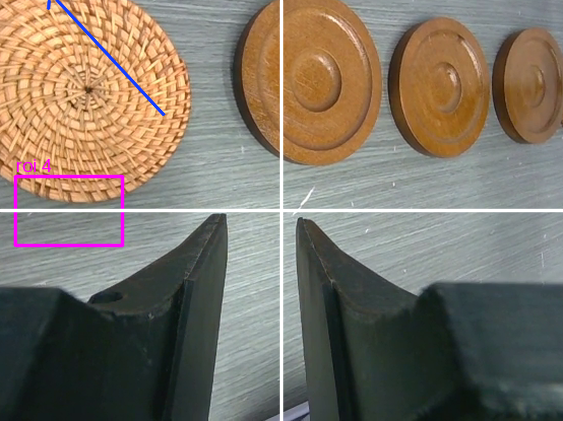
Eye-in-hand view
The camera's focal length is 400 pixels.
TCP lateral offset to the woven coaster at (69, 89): Left by 92mm.
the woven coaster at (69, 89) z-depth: 189mm.
